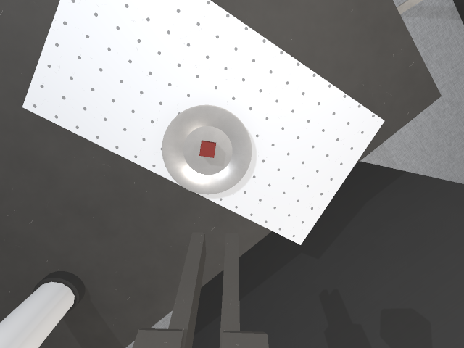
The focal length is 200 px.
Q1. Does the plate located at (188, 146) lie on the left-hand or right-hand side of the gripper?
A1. Left

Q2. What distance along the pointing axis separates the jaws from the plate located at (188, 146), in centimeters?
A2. 25.9 cm

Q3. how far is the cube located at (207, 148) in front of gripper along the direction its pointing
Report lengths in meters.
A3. 0.236 m

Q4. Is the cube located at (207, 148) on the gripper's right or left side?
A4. Left

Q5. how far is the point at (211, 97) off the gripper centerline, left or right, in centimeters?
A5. Left: 3.1 cm

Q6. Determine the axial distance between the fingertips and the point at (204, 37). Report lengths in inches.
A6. 12.7 in

